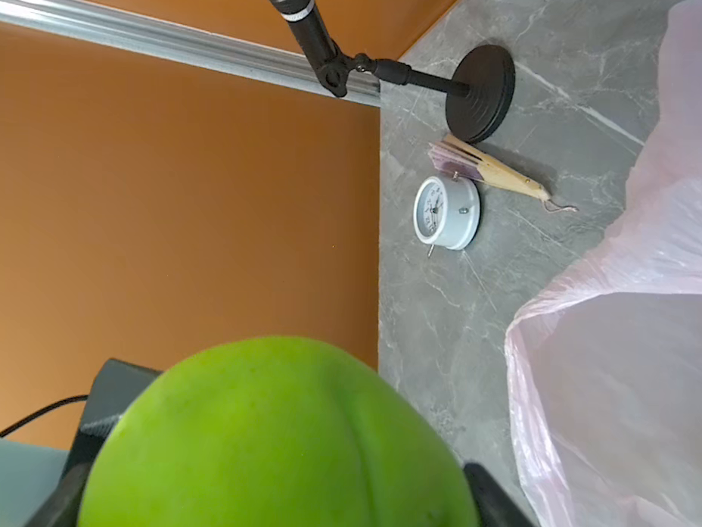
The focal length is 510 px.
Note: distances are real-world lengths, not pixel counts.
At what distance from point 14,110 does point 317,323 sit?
570 mm

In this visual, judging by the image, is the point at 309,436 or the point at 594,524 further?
the point at 594,524

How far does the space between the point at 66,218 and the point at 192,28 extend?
14.32 inches

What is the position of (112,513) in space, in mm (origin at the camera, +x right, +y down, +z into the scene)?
(-36, 34, 76)

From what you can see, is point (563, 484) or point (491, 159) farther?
point (491, 159)

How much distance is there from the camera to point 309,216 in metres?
0.882

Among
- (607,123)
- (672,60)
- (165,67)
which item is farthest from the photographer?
(165,67)

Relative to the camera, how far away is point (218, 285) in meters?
0.796

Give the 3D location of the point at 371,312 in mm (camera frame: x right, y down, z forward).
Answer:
(27, 74, 908)

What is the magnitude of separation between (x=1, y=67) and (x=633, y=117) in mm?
825

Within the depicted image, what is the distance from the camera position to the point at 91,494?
0.260 feet

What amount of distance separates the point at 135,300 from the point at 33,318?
0.139 metres

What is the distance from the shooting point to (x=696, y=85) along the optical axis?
221 millimetres

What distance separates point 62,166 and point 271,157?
0.339 meters

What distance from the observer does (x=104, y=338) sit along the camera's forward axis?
0.715 m

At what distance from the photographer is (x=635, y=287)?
25.7 centimetres

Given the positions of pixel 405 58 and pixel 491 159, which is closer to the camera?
pixel 491 159

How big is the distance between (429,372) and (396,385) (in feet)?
0.281

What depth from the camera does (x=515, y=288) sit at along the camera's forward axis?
23.16 inches

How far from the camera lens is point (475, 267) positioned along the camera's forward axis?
2.133 feet

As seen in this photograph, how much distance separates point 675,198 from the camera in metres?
0.237

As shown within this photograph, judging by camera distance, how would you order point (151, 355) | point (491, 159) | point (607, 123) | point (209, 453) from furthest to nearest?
point (151, 355), point (491, 159), point (607, 123), point (209, 453)

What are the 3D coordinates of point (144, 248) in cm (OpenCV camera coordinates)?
(-32.2, -2.2, 75.4)
